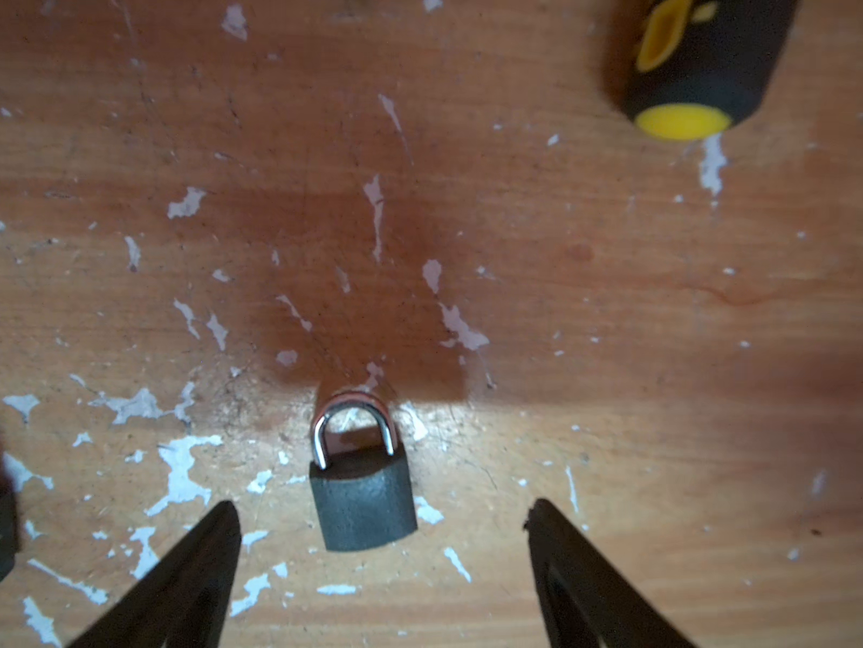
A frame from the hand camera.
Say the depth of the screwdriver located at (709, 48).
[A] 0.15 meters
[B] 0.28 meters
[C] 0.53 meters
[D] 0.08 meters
[D] 0.08 meters
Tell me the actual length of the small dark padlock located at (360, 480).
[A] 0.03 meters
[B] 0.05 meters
[B] 0.05 meters
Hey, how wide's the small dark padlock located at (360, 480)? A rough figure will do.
0.03 meters
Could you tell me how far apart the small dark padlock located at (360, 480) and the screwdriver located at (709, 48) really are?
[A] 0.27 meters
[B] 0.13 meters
[B] 0.13 meters
